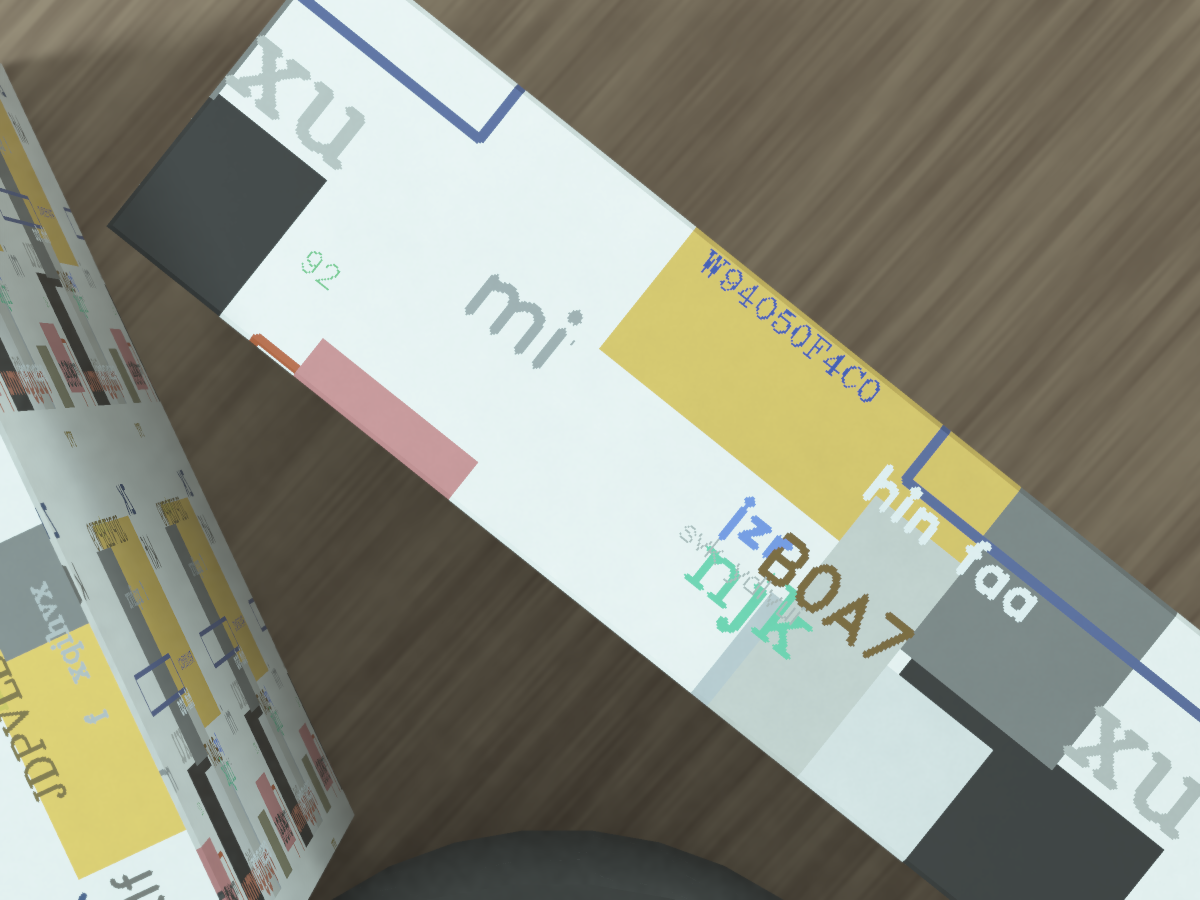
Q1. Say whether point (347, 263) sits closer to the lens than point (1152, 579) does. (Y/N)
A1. Y

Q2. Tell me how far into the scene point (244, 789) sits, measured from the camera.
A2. Roughly 605 millimeters.

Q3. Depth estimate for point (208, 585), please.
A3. The camera is 678 millimeters from point (208, 585).

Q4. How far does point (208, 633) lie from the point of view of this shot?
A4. Roughly 648 millimeters from the viewpoint.

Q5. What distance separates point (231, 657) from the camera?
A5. Roughly 664 millimeters.

